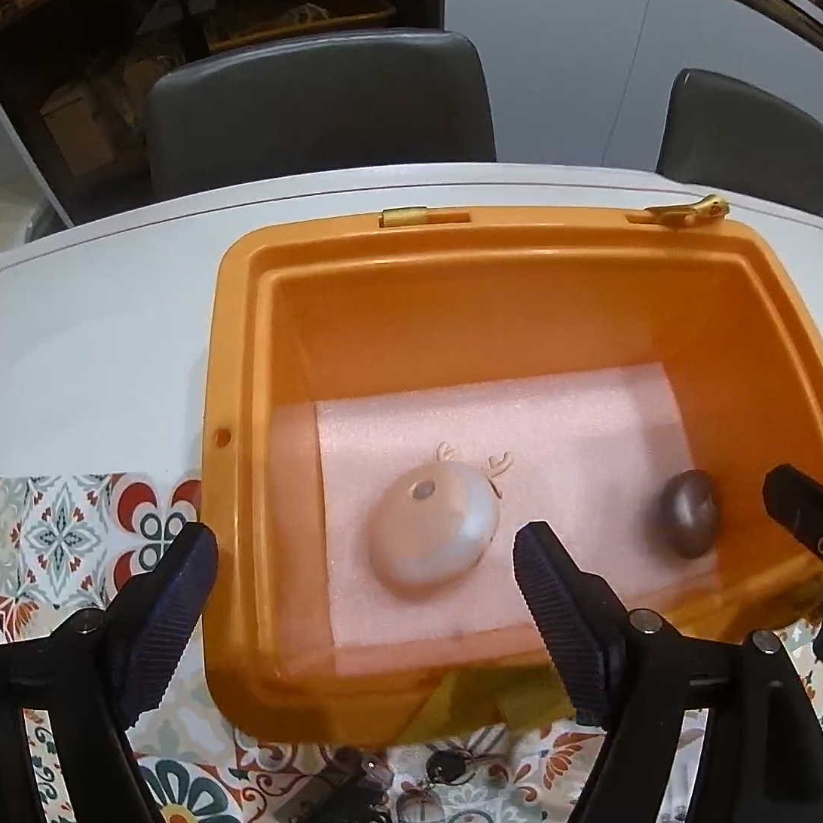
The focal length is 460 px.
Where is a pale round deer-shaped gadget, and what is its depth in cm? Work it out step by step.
Pixel: (435, 532)
Edges: (375, 573), (490, 478)
Apparent span = sqrt((490 - 375)^2 + (573 - 478)^2) = 149 px
True span: about 8.1 cm
Depth = focal length * true span / apparent span = 460 * 8.1 / 149 = 25.0 cm
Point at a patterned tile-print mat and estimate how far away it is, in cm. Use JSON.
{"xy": [32, 536], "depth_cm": 28.1}
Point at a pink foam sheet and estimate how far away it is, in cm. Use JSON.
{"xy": [522, 422], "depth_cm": 28.6}
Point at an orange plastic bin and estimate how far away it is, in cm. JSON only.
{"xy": [236, 362], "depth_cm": 16.1}
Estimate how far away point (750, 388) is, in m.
0.200
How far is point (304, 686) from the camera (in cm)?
11.9
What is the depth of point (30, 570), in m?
0.269
